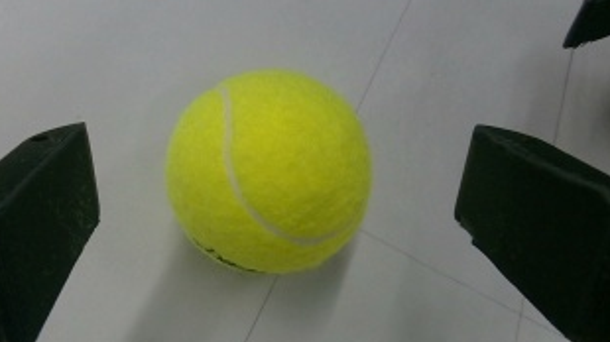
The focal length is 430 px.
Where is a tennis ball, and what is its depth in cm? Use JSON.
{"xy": [268, 164], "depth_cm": 11.0}
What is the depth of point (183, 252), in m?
0.160
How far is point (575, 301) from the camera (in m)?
0.070
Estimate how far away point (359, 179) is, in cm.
12.2
